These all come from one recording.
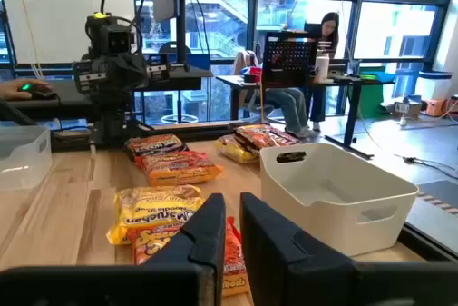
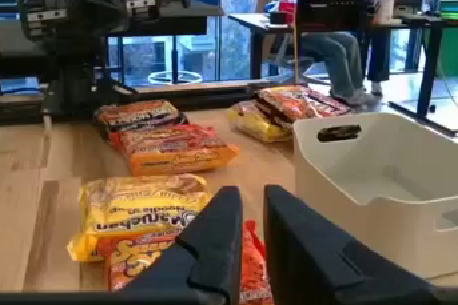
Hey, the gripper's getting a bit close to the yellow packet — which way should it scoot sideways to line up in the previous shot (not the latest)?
left
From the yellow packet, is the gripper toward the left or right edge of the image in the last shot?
right
